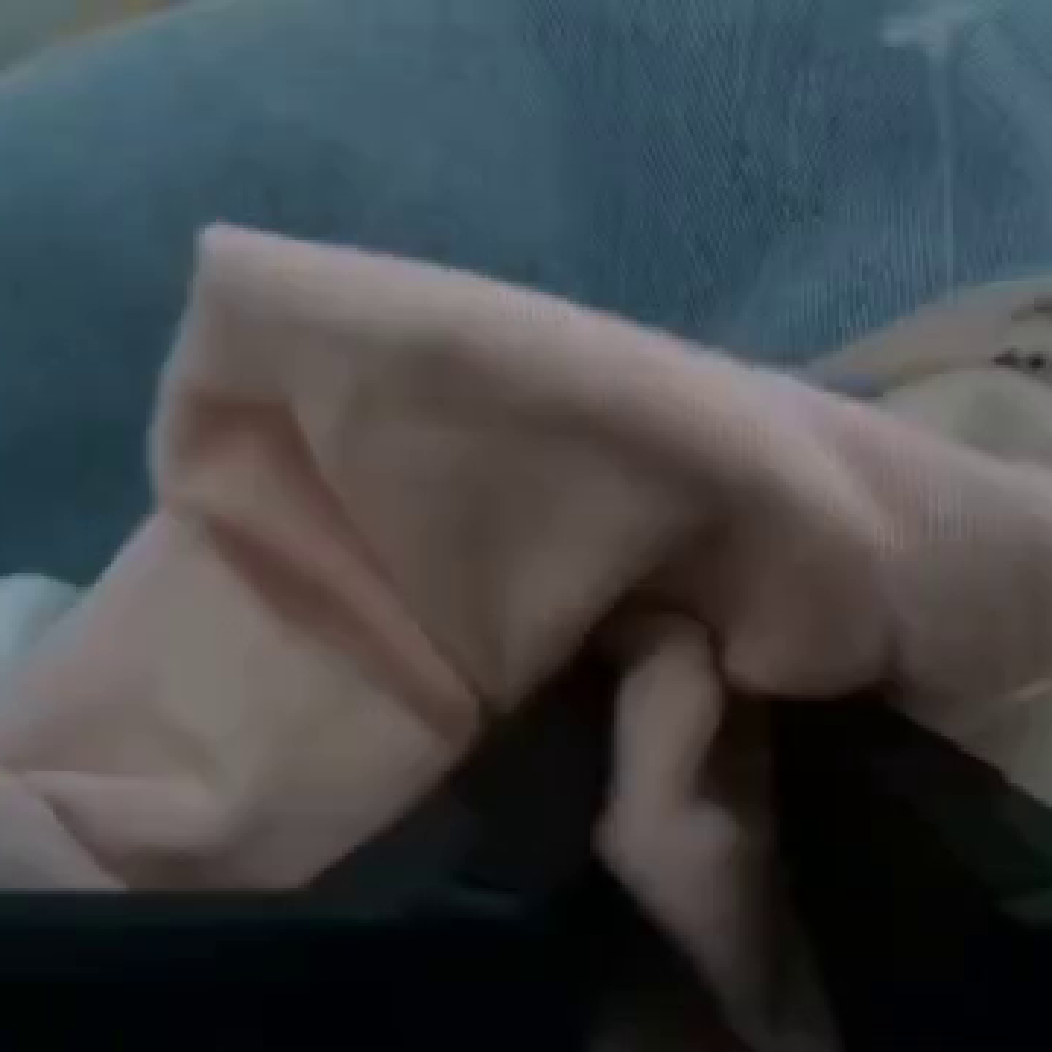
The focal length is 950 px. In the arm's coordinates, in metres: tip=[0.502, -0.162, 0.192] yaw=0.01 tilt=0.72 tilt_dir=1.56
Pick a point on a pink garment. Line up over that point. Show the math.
Pink garment: at (483, 483)
Where the gripper would land: (690, 690)
Error right in the picture ≈ -0.022 m
Error up in the picture ≈ 0.014 m
Picture right, in the arm's axes = (cos(yaw), sin(yaw)) = (cos(0.01), sin(0.01)) = (1.000, 0.010)
Picture up, in the arm's axes = (-sin(yaw), cos(yaw)) = (-0.010, 1.000)
Move = error right * picture right + error up * picture up = -0.022 * (1.000, 0.010) + 0.014 * (-0.010, 1.000) = (-0.022, 0.014) m
Target = tip + move = (0.502, -0.162) + (-0.022, 0.014) = (0.480, -0.148) m
Distance to move = sqrt((-0.022)^2 + 0.014^2) = 0.026 m
Lined up before the move (within 0.02 m)? 0.026 >= 0.02, so no
